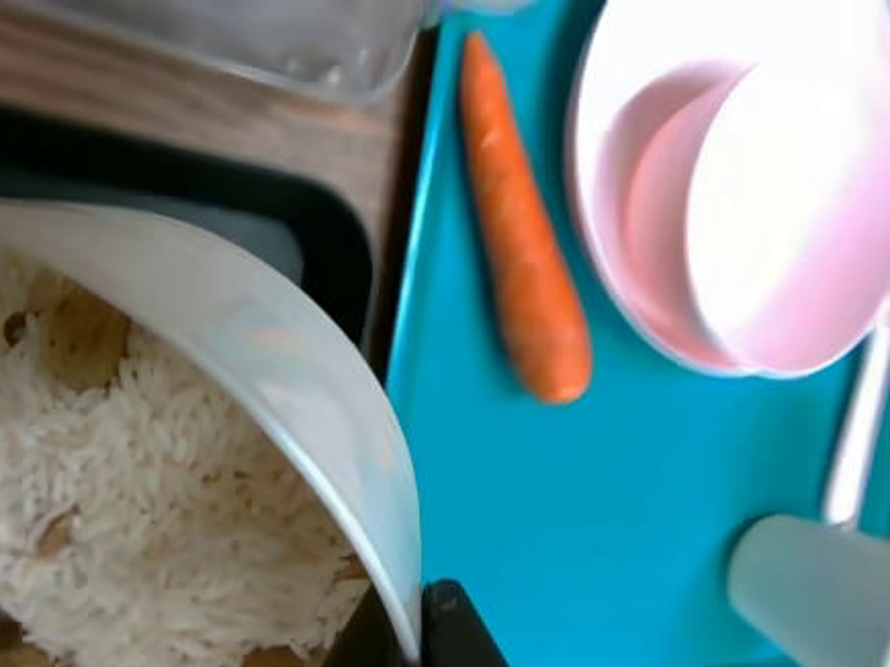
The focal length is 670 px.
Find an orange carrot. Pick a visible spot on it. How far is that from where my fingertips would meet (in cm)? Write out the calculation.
Where the fingertips would meet: at (410, 605), depth ≈ 9.5 cm
Orange carrot: at (541, 309), depth ≈ 23.2 cm
Ahead = object depth - fingertip depth = 23.2 - 9.5 = 13.7 cm
Right of the fingertips ≈ 4.4 cm
Down from the fingertips ≈ -5.5 cm
Straight-line distance = √(ahead² + right² + down²) = √(13.7² + 4.4² + (-5.5)²) = 15.4 cm
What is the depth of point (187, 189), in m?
0.195
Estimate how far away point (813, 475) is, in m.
0.343
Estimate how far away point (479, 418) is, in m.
0.258
